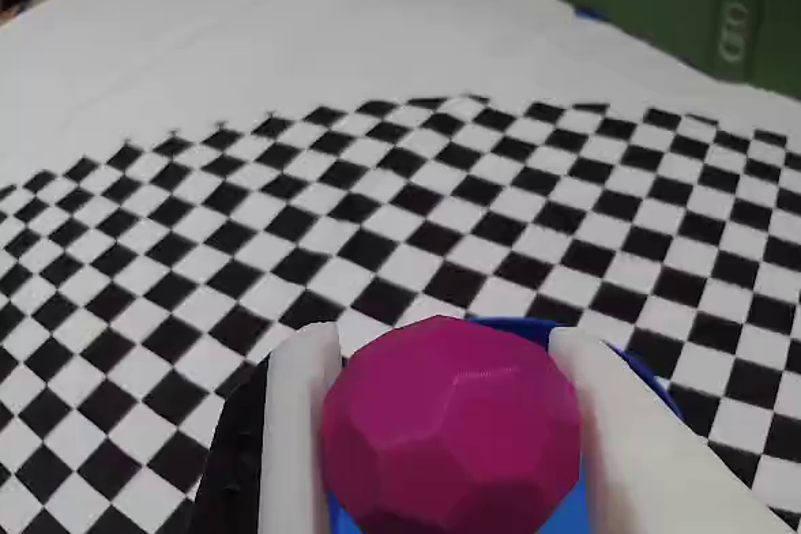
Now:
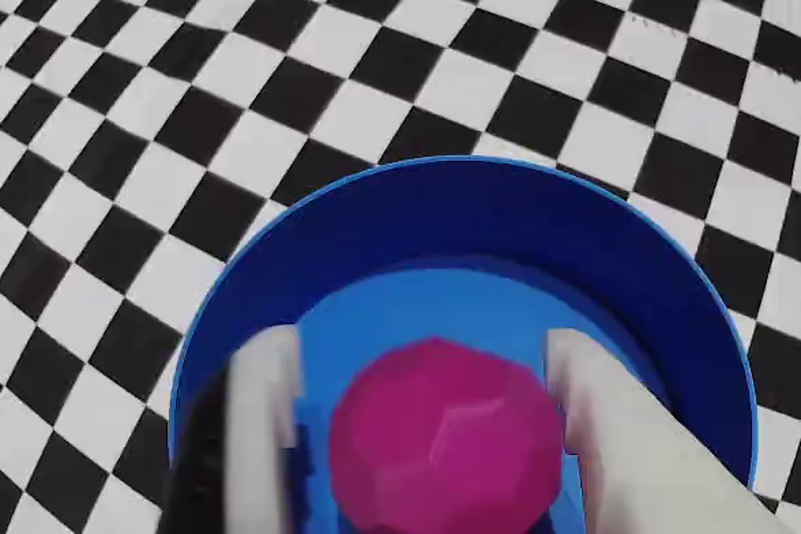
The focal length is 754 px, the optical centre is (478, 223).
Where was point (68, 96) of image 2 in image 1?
[204, 284]
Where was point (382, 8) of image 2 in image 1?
[444, 249]
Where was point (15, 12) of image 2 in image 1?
[149, 217]
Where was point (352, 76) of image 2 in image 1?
[423, 292]
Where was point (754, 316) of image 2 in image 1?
[706, 437]
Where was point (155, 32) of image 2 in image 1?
[274, 250]
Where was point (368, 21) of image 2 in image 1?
[434, 256]
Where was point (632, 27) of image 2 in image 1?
[621, 261]
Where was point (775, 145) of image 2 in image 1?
[724, 331]
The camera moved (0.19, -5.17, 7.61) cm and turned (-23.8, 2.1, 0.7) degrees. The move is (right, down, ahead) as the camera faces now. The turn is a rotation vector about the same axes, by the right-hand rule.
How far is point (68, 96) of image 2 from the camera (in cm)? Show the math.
Match in image 1: (204, 284)
Lens distortion: too large to triangulate
Depth by eye ≈ 18.9 cm
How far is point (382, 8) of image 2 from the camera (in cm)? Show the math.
Match in image 1: (444, 249)
Lens distortion: too large to triangulate
Depth by eye ≈ 20.6 cm
